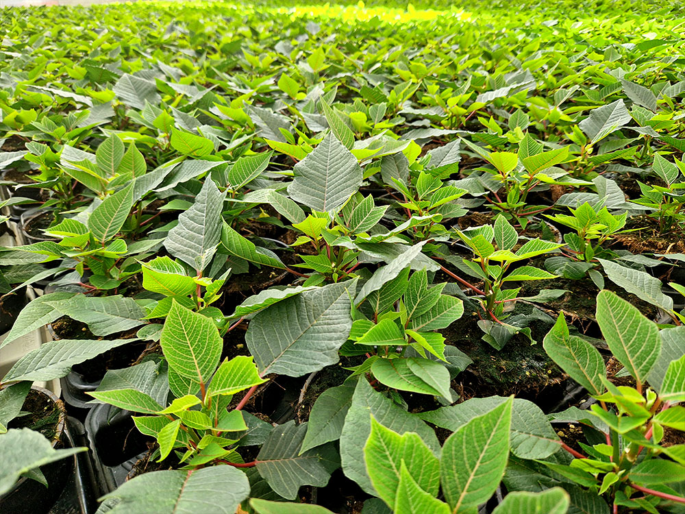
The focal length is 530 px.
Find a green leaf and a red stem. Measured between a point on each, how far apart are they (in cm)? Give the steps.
Green leaf: at (522, 425), depth ~ 38.9 cm
Red stem: at (462, 280), depth ~ 55.0 cm
Difference in the image plane ~ 9.9 cm
Depth difference = 55.0 - 38.9 = 16.1 cm
Total distance = sqrt(difference in the image plane**2 + depth difference**2) = sqrt(9.9**2 + 16.1**2) = 18.9 cm
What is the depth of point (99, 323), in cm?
48.7
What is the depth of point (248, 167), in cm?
61.4
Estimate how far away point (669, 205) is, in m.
0.64
